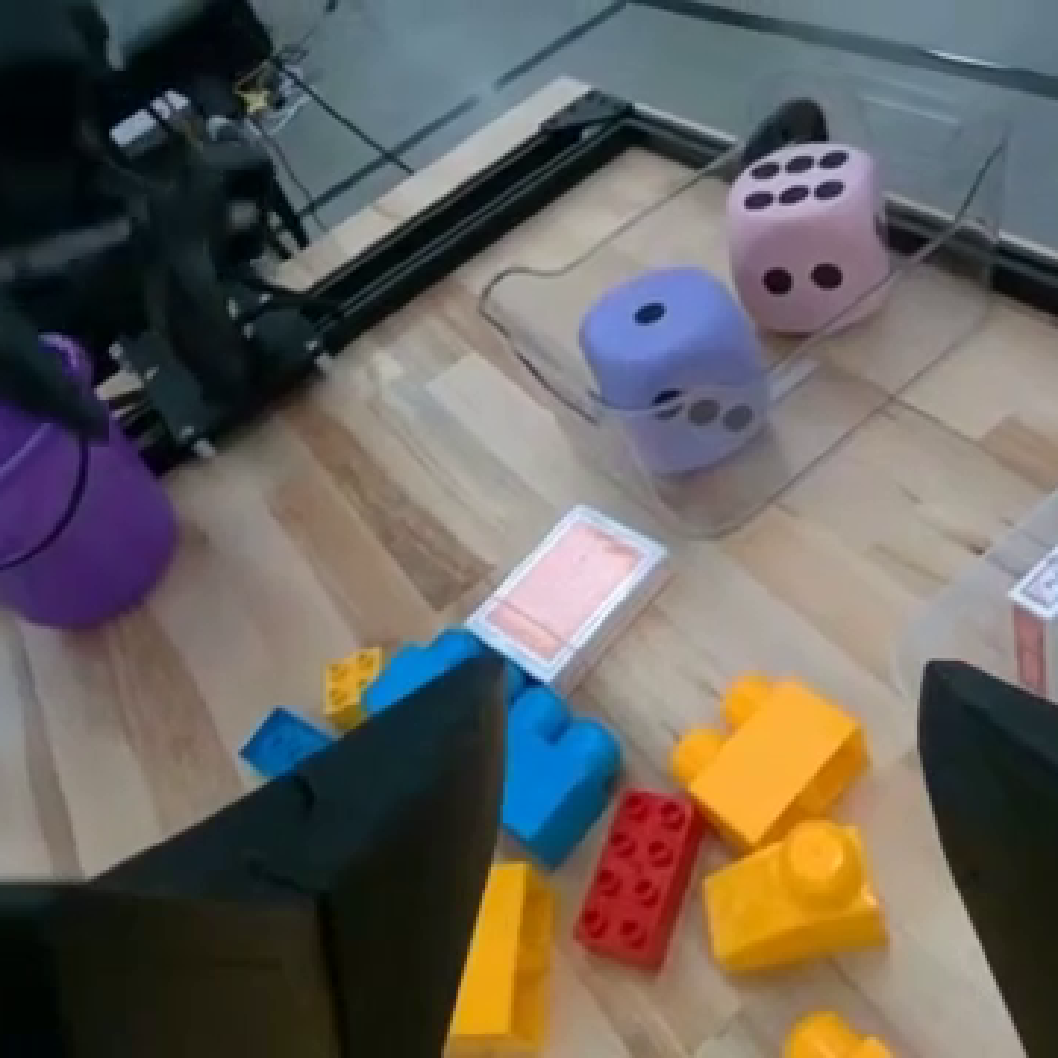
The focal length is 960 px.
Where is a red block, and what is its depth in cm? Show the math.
Position in the image: (642, 877)
Edge pixels: (615, 957), (667, 798)
Apparent size = sqrt((667 - 615)^2 + (957 - 798)^2) = 167 px
Actual size: about 6.3 cm
Distance = focal length * actual size / apparent size = 960 * 6.3 / 167 = 36.2 cm
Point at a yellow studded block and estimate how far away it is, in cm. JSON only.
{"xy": [792, 909], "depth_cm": 33.7}
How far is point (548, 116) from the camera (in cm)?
84.8
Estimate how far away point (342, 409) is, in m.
0.68
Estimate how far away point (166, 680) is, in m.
0.56
